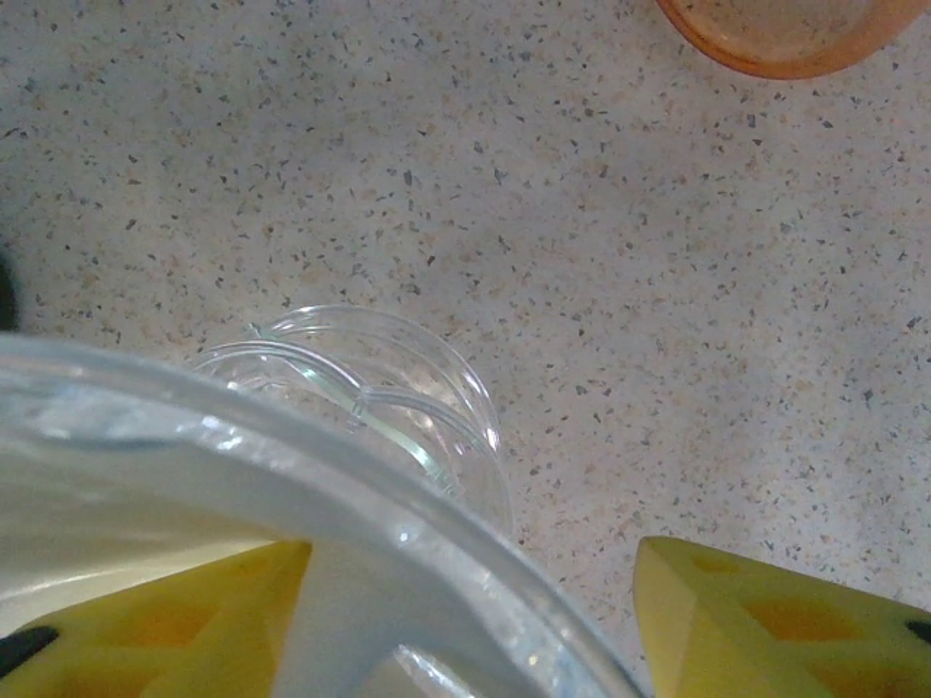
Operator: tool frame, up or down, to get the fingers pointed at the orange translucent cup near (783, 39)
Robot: up
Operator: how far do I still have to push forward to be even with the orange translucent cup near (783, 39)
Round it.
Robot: 16 centimetres
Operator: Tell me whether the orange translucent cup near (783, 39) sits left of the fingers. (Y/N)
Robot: N
